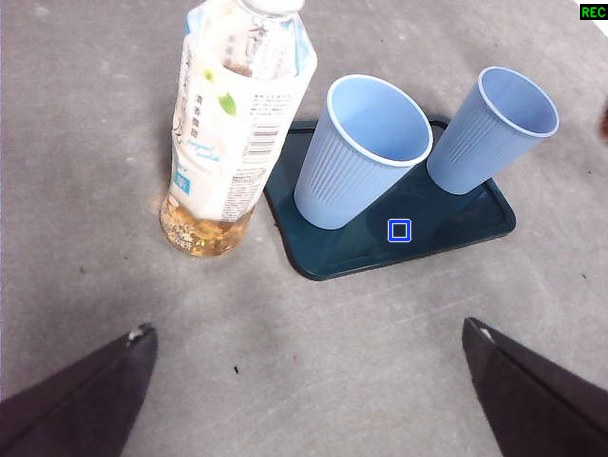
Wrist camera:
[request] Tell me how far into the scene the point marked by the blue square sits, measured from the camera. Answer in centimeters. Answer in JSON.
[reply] {"result_cm": 42}
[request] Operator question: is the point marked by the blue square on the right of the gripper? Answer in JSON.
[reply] {"result": true}
